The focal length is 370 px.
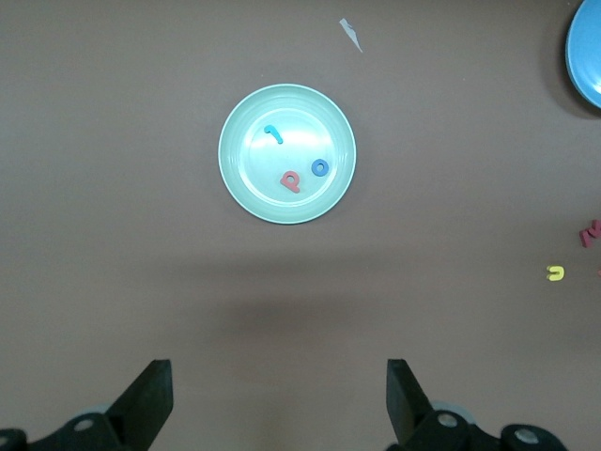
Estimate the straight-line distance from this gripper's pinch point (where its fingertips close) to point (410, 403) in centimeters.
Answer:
6.6

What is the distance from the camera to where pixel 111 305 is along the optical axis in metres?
0.563

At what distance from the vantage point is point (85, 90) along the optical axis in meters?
0.521

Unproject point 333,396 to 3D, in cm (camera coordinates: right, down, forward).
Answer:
(5.0, 27.7, 60.0)

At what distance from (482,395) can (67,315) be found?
689 mm

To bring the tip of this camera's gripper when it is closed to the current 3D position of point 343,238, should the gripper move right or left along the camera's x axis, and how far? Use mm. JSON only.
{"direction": "right", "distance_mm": 72}

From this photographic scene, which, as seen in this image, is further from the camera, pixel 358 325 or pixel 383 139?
pixel 358 325

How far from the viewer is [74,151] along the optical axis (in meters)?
0.531

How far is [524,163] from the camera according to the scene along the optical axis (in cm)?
56.4

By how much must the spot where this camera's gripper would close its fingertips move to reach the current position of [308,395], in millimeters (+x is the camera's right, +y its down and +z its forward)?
(19, 210, 433)

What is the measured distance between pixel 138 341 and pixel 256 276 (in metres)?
0.215

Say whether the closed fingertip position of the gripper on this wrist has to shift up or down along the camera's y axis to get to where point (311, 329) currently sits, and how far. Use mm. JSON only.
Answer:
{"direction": "down", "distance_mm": 97}

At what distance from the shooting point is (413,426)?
0.113 metres

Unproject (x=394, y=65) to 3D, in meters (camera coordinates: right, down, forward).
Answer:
(0.135, -0.243, 0.536)

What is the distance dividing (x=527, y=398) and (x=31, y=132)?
89.5 cm

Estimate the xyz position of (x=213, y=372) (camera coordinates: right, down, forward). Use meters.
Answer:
(-0.145, 0.231, 0.585)

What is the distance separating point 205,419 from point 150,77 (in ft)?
1.774

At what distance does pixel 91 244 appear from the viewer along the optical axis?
550mm

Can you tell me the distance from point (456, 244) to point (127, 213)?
512mm

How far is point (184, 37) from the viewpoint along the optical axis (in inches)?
20.37

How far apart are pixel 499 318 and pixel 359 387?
0.257 m

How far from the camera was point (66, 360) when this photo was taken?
572 mm

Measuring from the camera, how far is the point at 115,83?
1.710ft

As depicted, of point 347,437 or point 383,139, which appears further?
point 347,437
